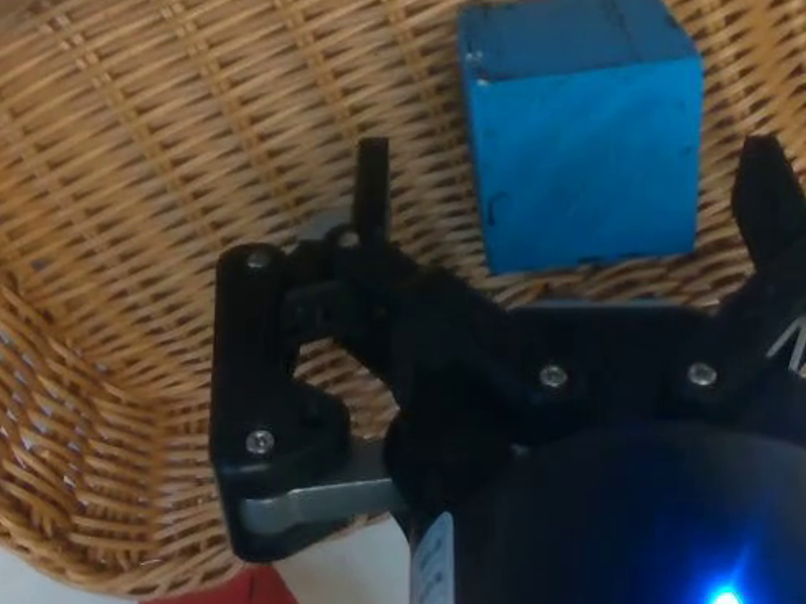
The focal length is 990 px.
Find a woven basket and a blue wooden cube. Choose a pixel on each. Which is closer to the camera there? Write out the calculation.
Woven basket: pixel (156, 64), depth ~ 26.2 cm
Blue wooden cube: pixel (582, 81), depth ~ 21.4 cm
Compare the depths: 21.4 < 26.2
Closer to the camera: blue wooden cube
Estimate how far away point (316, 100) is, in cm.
26.9
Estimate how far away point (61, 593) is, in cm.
39.5
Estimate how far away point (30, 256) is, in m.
0.289
